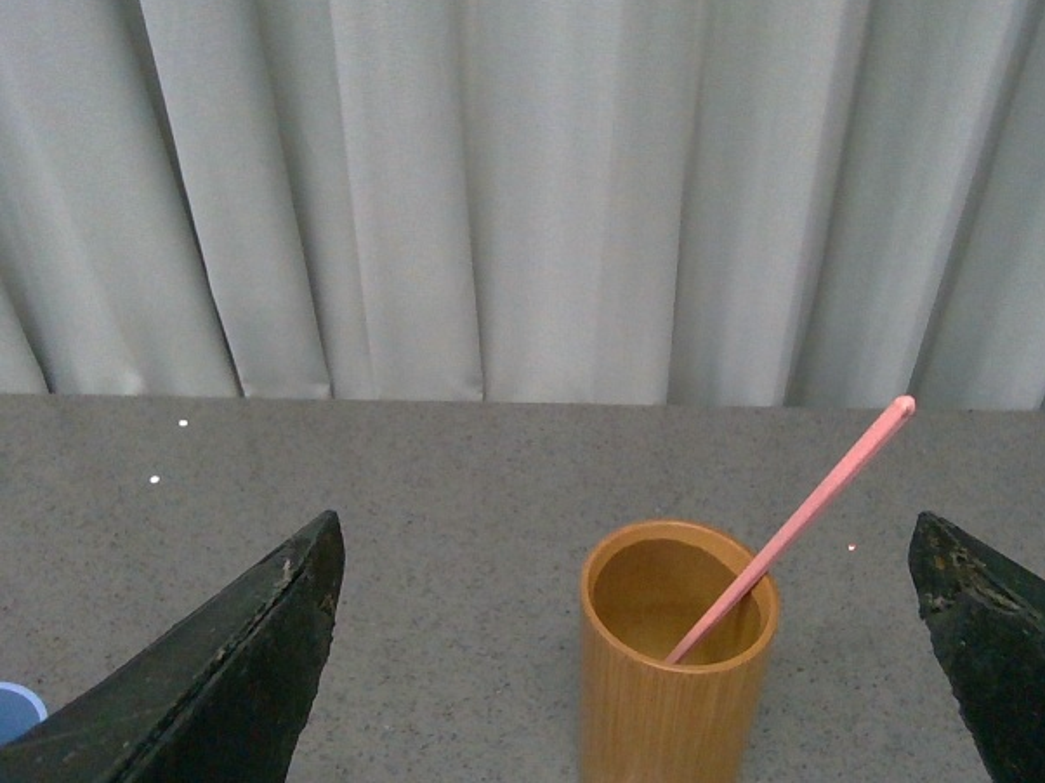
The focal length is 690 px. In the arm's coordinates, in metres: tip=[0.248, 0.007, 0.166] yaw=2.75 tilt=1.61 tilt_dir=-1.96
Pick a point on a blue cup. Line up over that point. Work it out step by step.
Blue cup: pixel (28, 704)
Going straight down, the gripper lands: below the picture
Offset right in the picture ≈ -0.239 m
Offset up in the picture ≈ 0.112 m
Picture right, in the arm's axes = (cos(yaw), sin(yaw)) = (cos(2.75), sin(2.75)) = (-0.924, 0.382)
Picture up, in the arm's axes = (-sin(yaw), cos(yaw)) = (-0.382, -0.924)
Move = offset right × picture right + offset up × picture up = -0.239 × (-0.924, 0.382) + 0.112 × (-0.382, -0.924) = (0.178, -0.195) m
Goal = tip + move = (0.248, 0.007) + (0.178, -0.195) = (0.426, -0.188) m
Length of the move = √(0.178² + (-0.195)²) = 0.264 m
Lined up before moving (within 0.02 m)? 0.264 ≥ 0.02, so no
